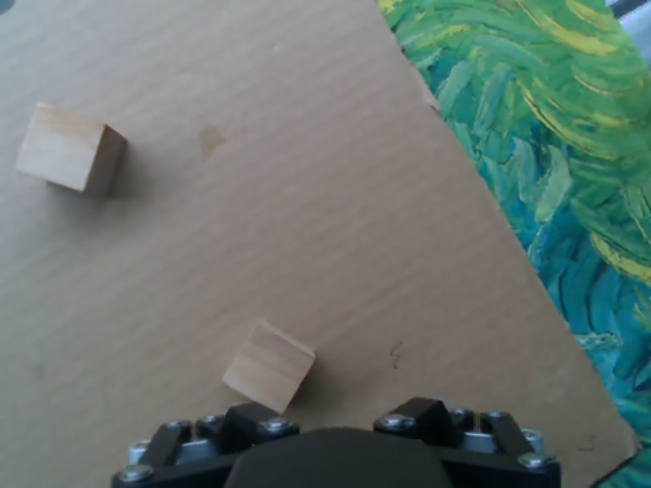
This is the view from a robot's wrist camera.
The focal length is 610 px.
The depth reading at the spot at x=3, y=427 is 28.8cm.
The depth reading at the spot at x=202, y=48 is 29.6cm.
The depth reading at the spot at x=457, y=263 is 29.7cm.
